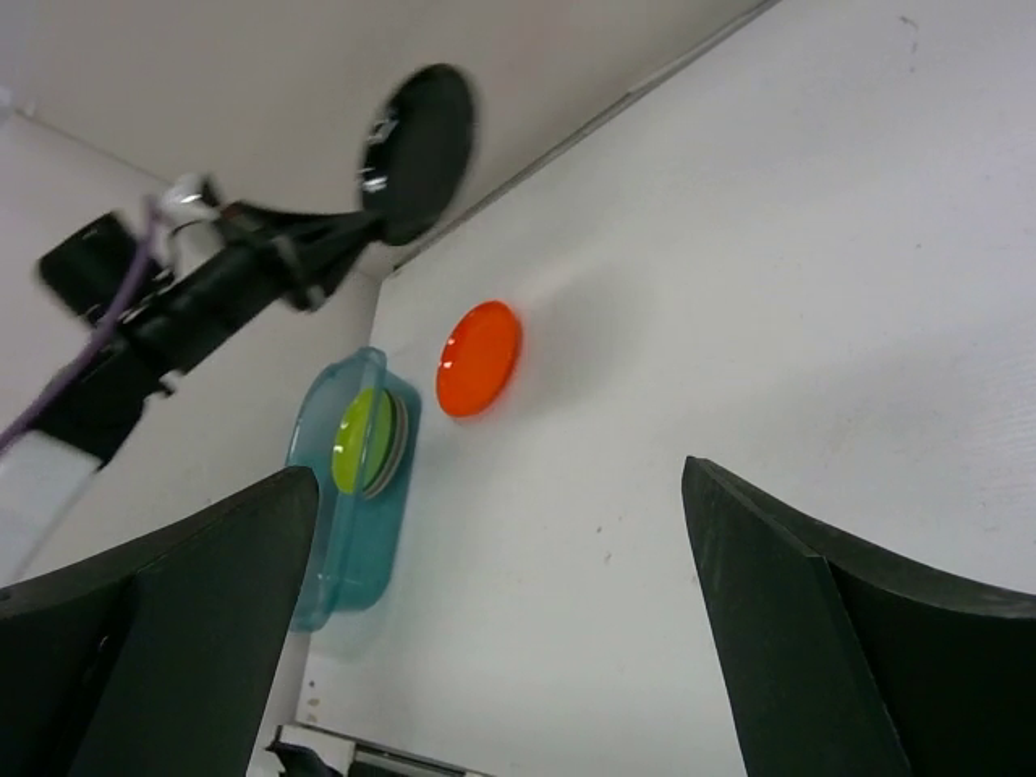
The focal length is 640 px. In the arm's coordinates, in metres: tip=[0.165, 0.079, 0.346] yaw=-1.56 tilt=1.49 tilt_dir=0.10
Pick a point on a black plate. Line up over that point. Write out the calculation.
Black plate: at (423, 133)
Where the gripper would land: (972, 651)
Offset right in the image ≈ -0.181 m
Offset up in the image ≈ 0.387 m
Image right, in the arm's axes = (cos(yaw), sin(yaw)) = (cos(-1.56), sin(-1.56)) = (0.011, -1.000)
Image up, in the arm's axes = (-sin(yaw), cos(yaw)) = (1.000, 0.011)
Move = offset right × image right + offset up × image up = -0.181 × (0.011, -1.000) + 0.387 × (1.000, 0.011) = (0.385, 0.185) m
Target = tip + move = (0.165, 0.079) + (0.385, 0.185) = (0.550, 0.264) m
Distance to move = √(0.385² + 0.185²) = 0.427 m
Lined up to begin with (within 0.02 m)? 0.427 ≥ 0.02, so no
